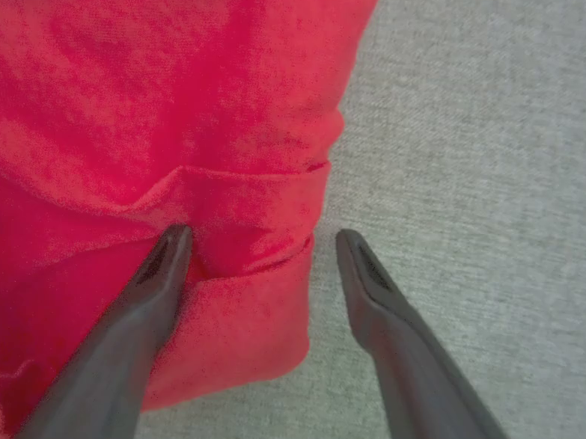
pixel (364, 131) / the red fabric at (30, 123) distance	10 cm.
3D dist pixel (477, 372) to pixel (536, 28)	10 cm.
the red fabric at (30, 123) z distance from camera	10 cm.
